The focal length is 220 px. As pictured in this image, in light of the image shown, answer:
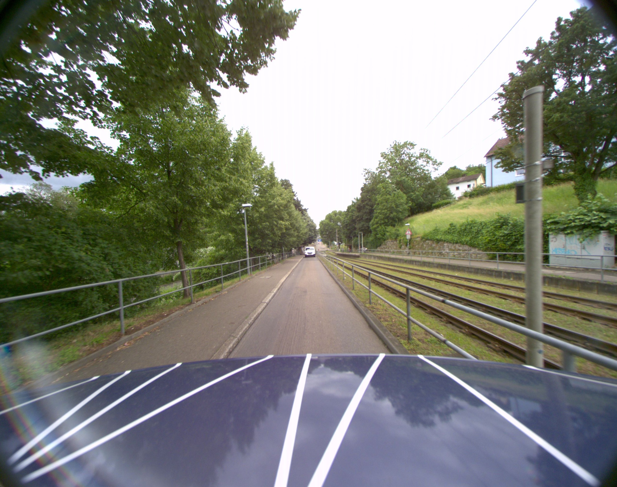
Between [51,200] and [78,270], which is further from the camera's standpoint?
[51,200]

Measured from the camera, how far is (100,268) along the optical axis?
4454mm

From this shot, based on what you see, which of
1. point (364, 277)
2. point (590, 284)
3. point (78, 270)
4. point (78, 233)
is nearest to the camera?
point (78, 270)

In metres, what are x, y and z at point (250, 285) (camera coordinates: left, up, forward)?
(2.60, -1.74, 9.56)

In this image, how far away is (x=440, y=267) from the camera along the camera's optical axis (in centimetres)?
1607

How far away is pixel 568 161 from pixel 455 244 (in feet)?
29.2

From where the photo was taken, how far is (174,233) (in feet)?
24.0

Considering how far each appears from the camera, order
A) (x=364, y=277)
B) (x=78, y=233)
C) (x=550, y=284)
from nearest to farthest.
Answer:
(x=78, y=233) < (x=550, y=284) < (x=364, y=277)

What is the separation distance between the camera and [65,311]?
403cm

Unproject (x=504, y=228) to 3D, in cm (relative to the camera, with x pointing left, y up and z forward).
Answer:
(-1224, 107, 1359)

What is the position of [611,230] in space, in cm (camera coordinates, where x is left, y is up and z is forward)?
(-1231, 63, 884)

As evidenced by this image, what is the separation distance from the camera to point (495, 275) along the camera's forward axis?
1112 cm

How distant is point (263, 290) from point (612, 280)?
1184 centimetres

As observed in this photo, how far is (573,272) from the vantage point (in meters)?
8.98

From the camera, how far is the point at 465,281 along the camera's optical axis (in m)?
10.6

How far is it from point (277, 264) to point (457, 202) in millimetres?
31054

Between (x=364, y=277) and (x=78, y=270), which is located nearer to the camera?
(x=78, y=270)

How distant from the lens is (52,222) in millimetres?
4108

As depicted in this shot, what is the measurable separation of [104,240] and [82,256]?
814 mm

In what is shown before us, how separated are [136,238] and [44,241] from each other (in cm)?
239

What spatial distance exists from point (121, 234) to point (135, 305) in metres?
2.26

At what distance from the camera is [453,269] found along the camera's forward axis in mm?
14468

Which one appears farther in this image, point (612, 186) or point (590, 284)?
point (612, 186)
